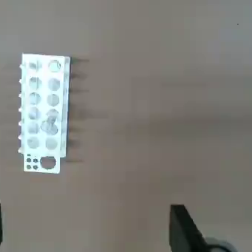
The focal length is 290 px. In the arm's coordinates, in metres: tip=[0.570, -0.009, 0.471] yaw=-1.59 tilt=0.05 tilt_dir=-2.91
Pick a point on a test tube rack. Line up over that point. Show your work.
Test tube rack: at (43, 112)
Spot straight below the gripper: (99, 100)
Error right in the image: about -0.104 m
Error up in the image: about -0.009 m
Image right, in the arm's axes = (cos(yaw), sin(yaw)) = (cos(-1.59), sin(-1.59)) = (-0.019, -1.000)
Image up, in the arm's axes = (-sin(yaw), cos(yaw)) = (1.000, -0.019)
Move = error right * image right + error up * image up = -0.104 * (-0.019, -1.000) + (-0.009) * (1.000, -0.019) = (-0.007, 0.104) m
New position = tip + move = (0.570, -0.009) + (-0.007, 0.104) = (0.563, 0.095) m
Length of the move = sqrt((-0.007)^2 + 0.104^2) = 0.104 m
Lined up already (within 0.02 m)? 0.104 >= 0.02, so no
